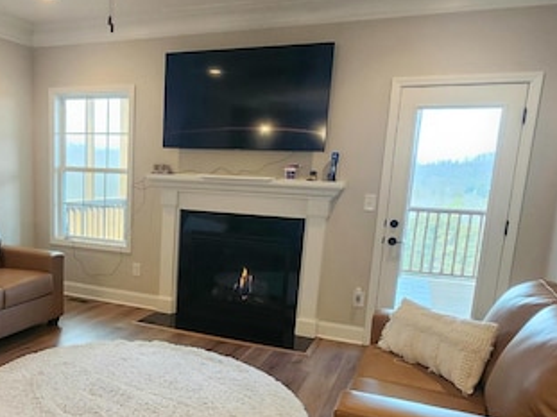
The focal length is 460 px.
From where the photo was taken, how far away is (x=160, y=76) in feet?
13.5

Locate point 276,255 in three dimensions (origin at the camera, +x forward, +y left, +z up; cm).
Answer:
(398, 6, -39)

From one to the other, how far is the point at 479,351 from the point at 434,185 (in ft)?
5.44

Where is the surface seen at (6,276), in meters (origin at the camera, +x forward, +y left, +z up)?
(3.30, 2.15, -0.54)

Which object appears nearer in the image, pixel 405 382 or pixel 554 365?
pixel 554 365

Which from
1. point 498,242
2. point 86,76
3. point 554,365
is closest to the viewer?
point 554,365

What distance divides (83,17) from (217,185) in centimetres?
206

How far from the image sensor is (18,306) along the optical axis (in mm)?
3200

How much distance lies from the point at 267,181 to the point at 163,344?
1.53 meters

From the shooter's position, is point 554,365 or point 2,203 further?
point 2,203

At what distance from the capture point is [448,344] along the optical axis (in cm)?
234

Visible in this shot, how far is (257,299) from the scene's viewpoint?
4016 mm

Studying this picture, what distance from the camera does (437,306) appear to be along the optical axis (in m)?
3.79

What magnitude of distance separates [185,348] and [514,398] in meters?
2.30

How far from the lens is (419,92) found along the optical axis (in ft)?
11.9

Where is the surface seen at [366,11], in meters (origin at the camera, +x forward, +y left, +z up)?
(3.67, -0.61, 1.49)

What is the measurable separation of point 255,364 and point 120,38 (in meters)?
3.13

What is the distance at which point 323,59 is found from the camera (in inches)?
147

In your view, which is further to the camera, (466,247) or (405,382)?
(466,247)

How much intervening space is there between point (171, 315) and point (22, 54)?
303 centimetres

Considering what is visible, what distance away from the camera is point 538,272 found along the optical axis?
3.59 m

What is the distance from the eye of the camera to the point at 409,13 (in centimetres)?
361

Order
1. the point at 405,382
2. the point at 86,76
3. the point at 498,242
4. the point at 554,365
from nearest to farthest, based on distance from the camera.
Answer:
the point at 554,365 < the point at 405,382 < the point at 498,242 < the point at 86,76
